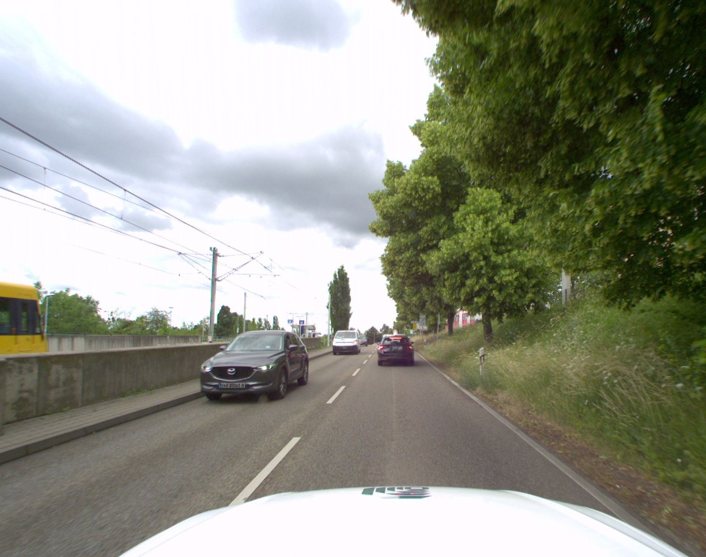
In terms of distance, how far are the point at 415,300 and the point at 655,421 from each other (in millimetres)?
27491

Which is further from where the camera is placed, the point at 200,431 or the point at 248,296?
the point at 248,296

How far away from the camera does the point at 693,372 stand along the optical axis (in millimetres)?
4600

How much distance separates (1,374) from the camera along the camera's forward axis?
20.2 feet

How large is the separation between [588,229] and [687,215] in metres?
0.96

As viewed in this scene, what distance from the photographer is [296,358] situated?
11476 millimetres

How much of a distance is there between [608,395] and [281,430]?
528 cm

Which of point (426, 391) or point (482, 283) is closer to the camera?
point (426, 391)

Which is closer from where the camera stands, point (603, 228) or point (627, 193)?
point (627, 193)

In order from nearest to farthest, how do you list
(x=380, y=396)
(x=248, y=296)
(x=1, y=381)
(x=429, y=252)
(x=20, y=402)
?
(x=1, y=381)
(x=20, y=402)
(x=380, y=396)
(x=429, y=252)
(x=248, y=296)

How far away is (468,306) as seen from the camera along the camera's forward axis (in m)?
15.2

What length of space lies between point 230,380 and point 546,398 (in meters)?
7.15

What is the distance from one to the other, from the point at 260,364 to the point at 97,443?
409 cm

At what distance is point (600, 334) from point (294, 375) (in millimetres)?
7835

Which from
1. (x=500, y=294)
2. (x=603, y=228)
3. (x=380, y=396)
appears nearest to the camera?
(x=603, y=228)

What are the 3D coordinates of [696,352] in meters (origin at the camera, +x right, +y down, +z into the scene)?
(4.13, 0.86, 4.49)

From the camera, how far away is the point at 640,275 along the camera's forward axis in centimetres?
629

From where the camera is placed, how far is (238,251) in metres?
26.0

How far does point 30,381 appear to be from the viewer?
7117 millimetres

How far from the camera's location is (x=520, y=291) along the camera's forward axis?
14.4m

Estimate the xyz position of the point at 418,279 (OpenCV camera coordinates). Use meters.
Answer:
(3.13, 0.08, 19.06)

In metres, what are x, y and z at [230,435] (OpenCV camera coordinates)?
(-1.88, 2.41, 6.31)

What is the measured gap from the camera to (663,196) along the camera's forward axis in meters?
3.90
